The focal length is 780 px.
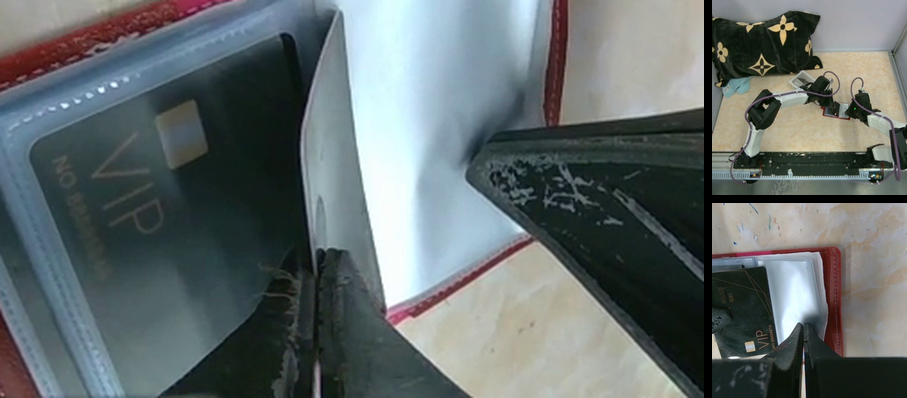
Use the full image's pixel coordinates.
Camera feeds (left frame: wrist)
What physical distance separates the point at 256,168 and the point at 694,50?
0.578 feet

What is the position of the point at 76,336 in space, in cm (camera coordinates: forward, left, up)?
(14.1, 5.1, -2.5)

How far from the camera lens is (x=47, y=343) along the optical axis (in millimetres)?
140

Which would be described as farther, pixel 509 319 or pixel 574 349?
pixel 574 349

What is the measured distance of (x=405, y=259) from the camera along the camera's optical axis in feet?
0.670

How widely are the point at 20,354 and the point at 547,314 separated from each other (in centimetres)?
17.6

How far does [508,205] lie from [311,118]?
0.063 m

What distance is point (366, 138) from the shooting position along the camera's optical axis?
0.181m

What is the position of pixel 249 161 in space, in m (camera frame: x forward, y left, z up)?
(0.153, 0.020, 0.008)

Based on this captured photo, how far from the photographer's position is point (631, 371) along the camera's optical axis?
0.317 meters

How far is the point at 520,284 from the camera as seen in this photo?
0.246 m

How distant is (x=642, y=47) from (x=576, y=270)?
0.293 ft

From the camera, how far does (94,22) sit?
133mm

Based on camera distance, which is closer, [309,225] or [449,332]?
[309,225]

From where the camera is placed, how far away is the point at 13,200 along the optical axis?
124mm

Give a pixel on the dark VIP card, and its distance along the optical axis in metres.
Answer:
(156, 214), 0.141 metres

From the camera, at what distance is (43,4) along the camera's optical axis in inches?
5.00

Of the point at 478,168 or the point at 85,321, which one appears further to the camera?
the point at 478,168
